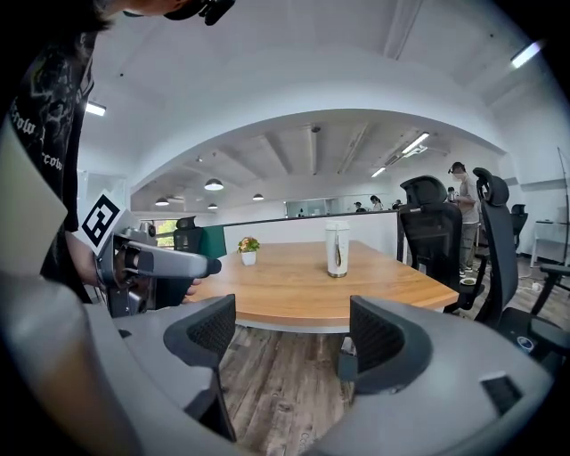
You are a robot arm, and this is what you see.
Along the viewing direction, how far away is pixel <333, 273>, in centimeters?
44.6 centimeters
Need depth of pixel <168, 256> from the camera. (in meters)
0.104 meters
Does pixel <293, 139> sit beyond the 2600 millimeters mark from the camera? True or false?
True
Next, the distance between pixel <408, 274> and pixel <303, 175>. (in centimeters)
657.1 centimeters
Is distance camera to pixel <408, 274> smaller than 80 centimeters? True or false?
True
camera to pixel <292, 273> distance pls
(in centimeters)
51.7 centimeters
